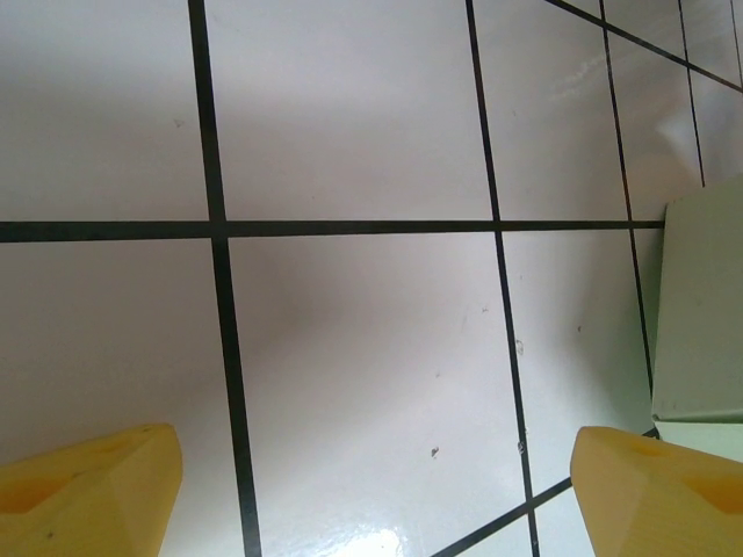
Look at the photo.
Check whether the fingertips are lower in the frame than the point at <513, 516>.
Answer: no
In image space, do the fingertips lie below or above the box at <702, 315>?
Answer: below
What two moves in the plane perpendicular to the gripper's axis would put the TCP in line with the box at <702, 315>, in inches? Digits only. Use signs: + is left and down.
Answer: [-5.6, 1.1]
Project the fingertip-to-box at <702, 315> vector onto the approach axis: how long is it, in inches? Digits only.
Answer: 4.0
